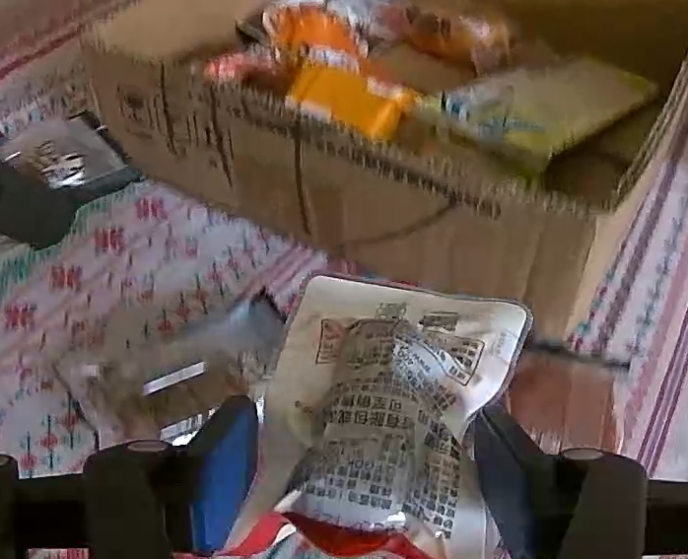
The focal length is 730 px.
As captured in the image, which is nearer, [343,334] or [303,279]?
[343,334]

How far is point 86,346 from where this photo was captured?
27.6 centimetres

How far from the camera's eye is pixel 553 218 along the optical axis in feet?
0.762

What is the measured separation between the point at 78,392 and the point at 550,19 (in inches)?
14.10

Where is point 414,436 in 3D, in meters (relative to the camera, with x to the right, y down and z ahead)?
(0.013, 0.029, 0.131)

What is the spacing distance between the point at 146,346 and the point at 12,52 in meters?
0.298

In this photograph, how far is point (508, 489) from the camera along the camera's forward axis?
0.345 feet

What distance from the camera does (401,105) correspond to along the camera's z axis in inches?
12.52

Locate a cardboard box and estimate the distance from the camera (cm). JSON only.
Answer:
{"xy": [393, 203], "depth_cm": 26.8}

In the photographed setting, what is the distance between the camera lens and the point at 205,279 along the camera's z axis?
30.4cm

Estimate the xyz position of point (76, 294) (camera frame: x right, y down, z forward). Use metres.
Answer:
(-0.114, 0.007, 0.296)

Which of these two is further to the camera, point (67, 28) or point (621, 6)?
point (67, 28)

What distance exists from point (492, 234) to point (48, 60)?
33.5 centimetres

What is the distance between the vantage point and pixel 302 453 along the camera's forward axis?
0.134 meters

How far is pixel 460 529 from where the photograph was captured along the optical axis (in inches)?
4.70

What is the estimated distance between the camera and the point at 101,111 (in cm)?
33.9

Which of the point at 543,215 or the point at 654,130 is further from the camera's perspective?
the point at 654,130

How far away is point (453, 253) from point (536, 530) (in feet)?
0.598
